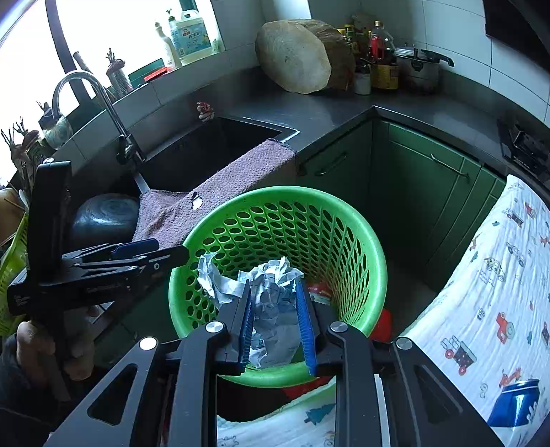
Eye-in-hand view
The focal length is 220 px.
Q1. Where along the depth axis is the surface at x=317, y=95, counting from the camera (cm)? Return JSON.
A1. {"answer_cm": 66.4}

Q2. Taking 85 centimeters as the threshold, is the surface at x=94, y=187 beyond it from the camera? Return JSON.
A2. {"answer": false}

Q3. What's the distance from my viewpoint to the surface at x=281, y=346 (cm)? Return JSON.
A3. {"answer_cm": 13.4}

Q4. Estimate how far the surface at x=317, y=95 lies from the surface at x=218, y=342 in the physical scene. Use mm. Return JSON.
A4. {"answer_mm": 790}

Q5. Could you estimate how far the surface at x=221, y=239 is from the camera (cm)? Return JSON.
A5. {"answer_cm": 34.6}

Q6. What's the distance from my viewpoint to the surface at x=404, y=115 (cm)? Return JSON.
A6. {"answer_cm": 50.8}

